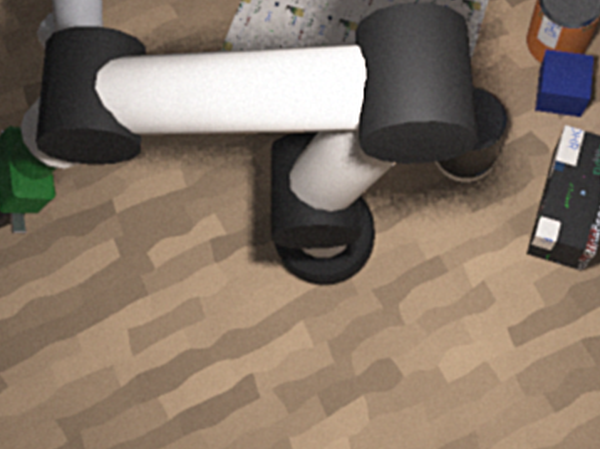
[request] Length of the straight line joining the box at (574,198) and the block at (563,82)? Report lengths in inches.
[reply] Roughly 5.8 inches.
[request] Between the surface at (87,397) and the surface at (118,47), what's the distance? Report lengths in inches.
[reply] I get 16.8 inches.
[request] Are the camera and the block at (563,82) separated by more than 20 inches? Answer yes or no.
[reply] yes
[request] Quick check: how far is the surface at (275,168) from the surface at (247,109)? Report lengths in inches.
[reply] 7.5 inches
[request] Can you tell how far the surface at (527,243) is from the camera? Report lengths in inches.
[reply] Estimated at 41.9 inches.
[request] The box at (574,198) and the surface at (118,47): which one is nearer to the camera?
[reply] The surface at (118,47).
[request] Tell me which of the surface at (247,109) and the surface at (538,0) is more distant from the lens.
[reply] My answer is the surface at (538,0).
[request] I'd like the distance from the camera to the surface at (279,247). Report lengths in inches.
[reply] It's 41.5 inches away.
